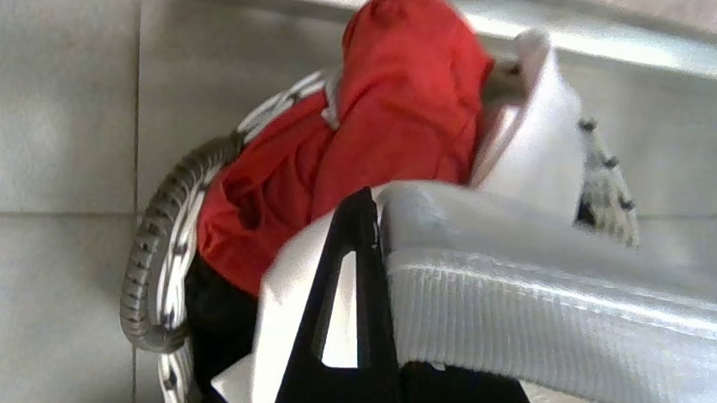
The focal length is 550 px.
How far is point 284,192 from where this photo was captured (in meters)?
0.32

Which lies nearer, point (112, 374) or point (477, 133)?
point (477, 133)

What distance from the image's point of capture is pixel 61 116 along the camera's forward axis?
1.839ft

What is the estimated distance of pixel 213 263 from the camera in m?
0.33

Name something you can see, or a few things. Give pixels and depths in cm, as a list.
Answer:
- red cloth (382, 138): 32.0 cm

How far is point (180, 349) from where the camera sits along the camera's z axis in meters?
0.32

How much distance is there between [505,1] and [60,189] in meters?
0.49

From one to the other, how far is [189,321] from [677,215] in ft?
3.54

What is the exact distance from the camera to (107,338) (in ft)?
1.98

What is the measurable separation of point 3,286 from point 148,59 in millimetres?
286

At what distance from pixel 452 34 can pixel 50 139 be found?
44.1 cm

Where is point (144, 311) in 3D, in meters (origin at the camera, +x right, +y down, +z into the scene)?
(-0.101, 0.051, 0.249)

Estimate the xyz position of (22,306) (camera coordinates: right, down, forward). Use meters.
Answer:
(-0.358, 0.112, 0.557)

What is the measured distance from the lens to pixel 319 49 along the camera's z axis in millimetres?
687

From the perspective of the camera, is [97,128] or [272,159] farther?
[97,128]

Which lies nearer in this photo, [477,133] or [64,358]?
[477,133]

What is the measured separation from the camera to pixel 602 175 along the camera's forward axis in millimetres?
505

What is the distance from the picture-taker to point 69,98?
0.56 metres
